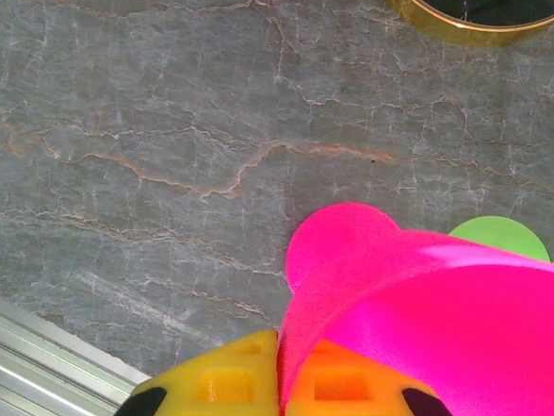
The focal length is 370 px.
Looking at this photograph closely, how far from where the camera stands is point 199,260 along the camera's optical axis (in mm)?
231

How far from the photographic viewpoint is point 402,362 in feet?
0.383

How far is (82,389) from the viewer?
0.795 ft

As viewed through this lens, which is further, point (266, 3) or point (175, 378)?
point (266, 3)

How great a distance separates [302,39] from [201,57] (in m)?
0.065

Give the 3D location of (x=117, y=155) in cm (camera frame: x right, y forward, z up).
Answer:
(-10.1, 23.4, 3.3)

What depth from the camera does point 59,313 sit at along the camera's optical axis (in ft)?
0.764

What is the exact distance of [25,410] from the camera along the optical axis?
23.5cm

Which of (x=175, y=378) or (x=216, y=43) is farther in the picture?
(x=216, y=43)

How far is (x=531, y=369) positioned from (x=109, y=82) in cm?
25.6

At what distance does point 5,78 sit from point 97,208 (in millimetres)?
102

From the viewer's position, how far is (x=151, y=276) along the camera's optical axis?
0.232 m

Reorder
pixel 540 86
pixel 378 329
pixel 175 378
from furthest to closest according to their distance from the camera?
pixel 540 86, pixel 378 329, pixel 175 378

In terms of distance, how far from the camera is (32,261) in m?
0.234

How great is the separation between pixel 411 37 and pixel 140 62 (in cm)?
17.2

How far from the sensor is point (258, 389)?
0.064m

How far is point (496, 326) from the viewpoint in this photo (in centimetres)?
10.5

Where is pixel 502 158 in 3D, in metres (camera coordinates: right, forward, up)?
(0.142, 0.227, 0.031)

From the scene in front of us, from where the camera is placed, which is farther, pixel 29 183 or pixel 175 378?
pixel 29 183

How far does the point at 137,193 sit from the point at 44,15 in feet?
0.424

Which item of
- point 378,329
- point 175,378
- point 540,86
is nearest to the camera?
point 175,378

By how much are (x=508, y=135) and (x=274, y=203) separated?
6.03 inches

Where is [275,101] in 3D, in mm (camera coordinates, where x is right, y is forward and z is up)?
(-1, 232, 67)
